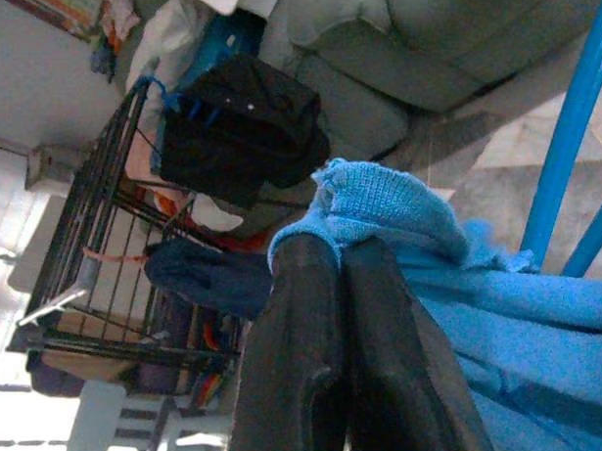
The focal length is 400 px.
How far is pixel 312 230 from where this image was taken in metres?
0.087

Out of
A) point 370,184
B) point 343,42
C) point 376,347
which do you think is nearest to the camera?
point 376,347

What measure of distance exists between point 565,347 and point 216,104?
2.995 feet

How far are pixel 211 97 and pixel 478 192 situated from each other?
2.310 ft

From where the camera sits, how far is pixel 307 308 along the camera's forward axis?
0.065 meters

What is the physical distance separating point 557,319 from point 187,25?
1280 mm

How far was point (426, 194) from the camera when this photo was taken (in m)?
0.090

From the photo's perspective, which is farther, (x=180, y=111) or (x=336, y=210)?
(x=180, y=111)

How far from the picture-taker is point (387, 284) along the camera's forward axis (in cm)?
7.2

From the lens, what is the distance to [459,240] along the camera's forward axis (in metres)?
0.097

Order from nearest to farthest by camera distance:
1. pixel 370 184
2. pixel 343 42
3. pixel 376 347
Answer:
pixel 376 347 → pixel 370 184 → pixel 343 42

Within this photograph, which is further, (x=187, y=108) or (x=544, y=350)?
(x=187, y=108)

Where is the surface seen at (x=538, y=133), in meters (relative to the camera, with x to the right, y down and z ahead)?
(0.564, -0.218, 0.929)

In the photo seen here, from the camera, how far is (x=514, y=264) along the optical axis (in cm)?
10.7

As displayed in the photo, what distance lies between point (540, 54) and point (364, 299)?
42.50 inches

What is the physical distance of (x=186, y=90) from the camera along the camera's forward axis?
90.5cm

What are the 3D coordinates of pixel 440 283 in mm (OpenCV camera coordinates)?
(37, 15, 104)

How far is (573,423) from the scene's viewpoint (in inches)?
3.47

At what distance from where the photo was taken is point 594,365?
0.088 m

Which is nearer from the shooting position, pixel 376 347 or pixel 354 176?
pixel 376 347

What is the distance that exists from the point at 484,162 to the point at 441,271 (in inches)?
41.07

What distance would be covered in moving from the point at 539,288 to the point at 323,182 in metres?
0.059

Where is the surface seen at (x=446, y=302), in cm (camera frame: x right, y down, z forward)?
(3.9, 2.1, 10.5)
